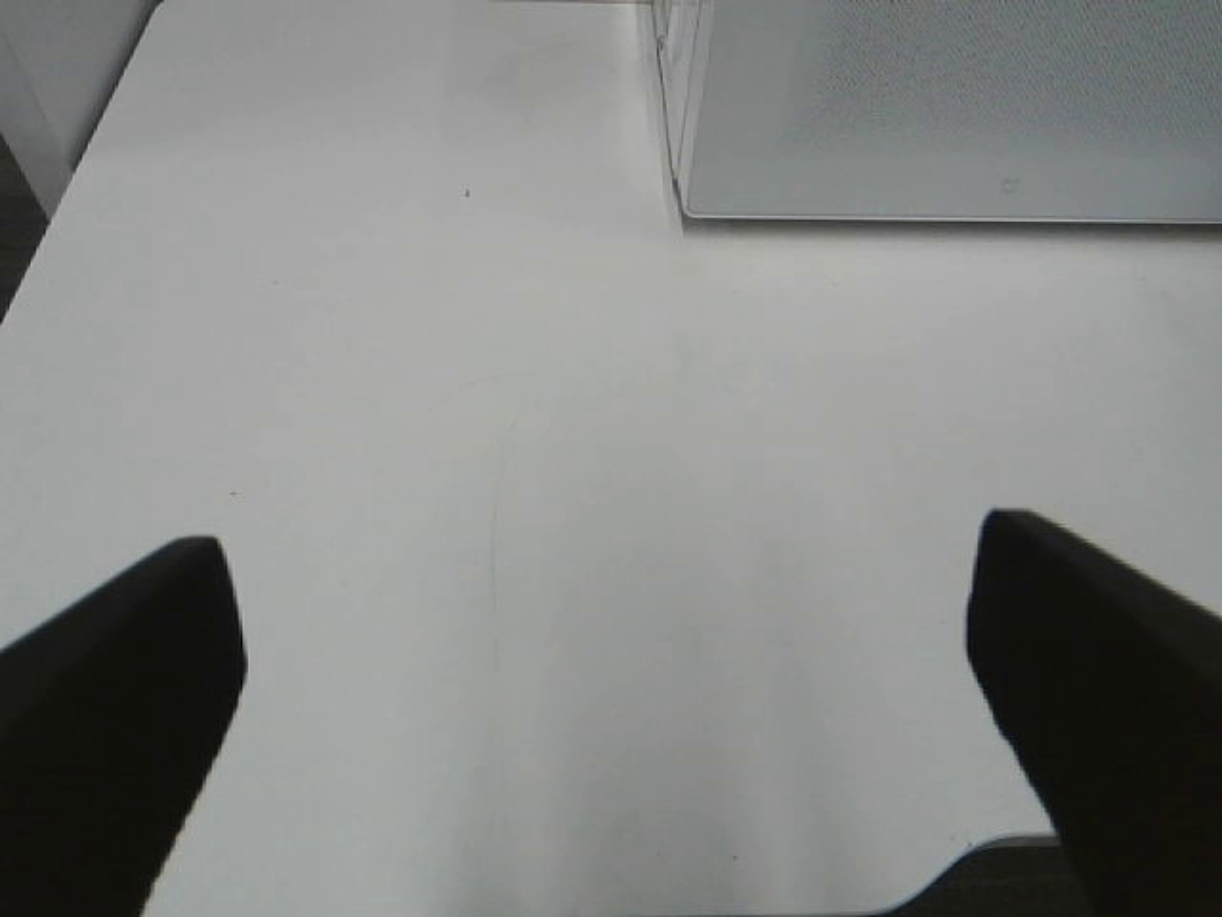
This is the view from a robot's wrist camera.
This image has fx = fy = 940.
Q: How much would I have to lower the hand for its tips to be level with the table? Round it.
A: I'd estimate 24 centimeters.
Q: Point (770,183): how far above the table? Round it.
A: It's 4 centimeters up.
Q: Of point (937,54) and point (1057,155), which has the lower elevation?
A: It's point (1057,155).
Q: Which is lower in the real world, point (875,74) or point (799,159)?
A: It's point (799,159).
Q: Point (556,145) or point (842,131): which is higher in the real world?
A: Point (842,131) is higher.
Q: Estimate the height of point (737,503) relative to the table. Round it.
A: It's 0 centimeters up.
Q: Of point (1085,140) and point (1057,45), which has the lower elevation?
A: Point (1085,140) is lower.
